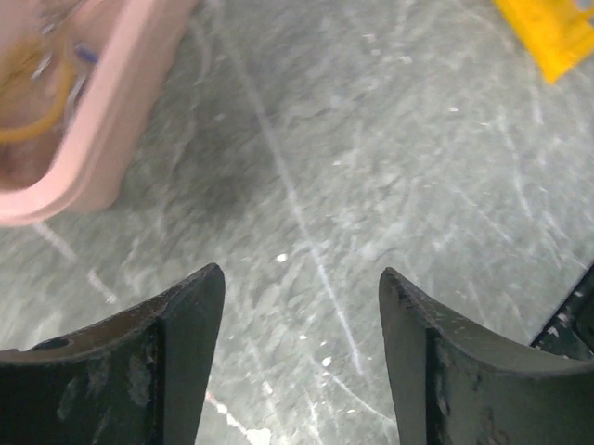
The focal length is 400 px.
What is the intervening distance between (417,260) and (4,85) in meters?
0.349

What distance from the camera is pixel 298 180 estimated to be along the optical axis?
0.350 meters

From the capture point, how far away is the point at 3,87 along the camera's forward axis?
0.957 ft

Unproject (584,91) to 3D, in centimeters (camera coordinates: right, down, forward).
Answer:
(31.2, -14.3, 41.5)

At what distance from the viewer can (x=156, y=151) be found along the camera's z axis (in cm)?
33.3

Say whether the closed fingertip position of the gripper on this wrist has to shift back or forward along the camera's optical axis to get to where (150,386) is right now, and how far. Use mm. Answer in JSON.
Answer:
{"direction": "back", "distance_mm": 63}

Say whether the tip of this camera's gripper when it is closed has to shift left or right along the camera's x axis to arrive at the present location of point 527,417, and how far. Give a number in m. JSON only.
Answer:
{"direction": "right", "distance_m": 0.028}

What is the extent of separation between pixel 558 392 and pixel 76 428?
6.7 cm

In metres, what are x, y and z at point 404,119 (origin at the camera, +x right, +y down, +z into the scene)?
(0.102, -0.098, 0.374)

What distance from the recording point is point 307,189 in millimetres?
350

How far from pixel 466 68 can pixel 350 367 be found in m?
0.311

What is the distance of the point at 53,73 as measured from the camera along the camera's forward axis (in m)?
0.299

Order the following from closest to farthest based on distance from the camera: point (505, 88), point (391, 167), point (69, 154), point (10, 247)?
1. point (69, 154)
2. point (10, 247)
3. point (391, 167)
4. point (505, 88)

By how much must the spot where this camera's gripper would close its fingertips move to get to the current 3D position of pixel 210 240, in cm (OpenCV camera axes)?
(-7.2, -0.4, 18.2)

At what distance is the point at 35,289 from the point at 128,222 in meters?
0.081

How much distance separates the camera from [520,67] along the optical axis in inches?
15.94

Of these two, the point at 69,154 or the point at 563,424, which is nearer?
the point at 563,424

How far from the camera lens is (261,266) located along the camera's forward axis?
1.100 ft

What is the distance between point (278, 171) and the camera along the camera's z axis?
1.142 feet

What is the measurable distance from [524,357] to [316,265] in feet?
0.911

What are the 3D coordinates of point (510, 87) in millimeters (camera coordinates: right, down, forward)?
(219, -139, 399)

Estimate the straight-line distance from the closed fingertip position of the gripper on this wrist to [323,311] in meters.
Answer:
0.199

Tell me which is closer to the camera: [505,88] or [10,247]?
[10,247]

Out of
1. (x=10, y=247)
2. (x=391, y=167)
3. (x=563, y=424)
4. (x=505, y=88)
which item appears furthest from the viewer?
(x=505, y=88)

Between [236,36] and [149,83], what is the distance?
10.6 cm

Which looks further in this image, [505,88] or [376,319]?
[505,88]

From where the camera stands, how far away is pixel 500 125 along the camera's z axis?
1.284 ft
